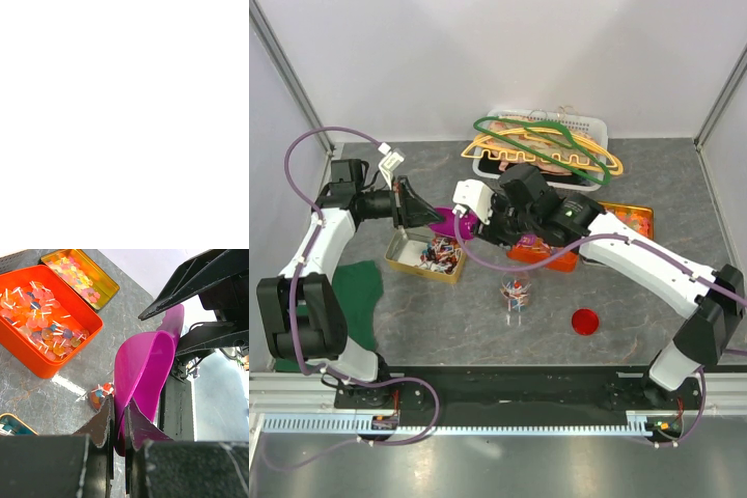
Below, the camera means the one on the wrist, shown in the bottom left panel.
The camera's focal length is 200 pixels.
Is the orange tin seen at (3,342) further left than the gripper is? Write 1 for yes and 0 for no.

1

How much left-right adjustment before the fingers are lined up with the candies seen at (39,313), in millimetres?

Left 172 millimetres.

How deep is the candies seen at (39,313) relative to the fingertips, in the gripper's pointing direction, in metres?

Approximately 0.288 metres.

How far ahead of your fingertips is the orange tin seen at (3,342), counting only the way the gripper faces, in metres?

Approximately 0.185 metres.

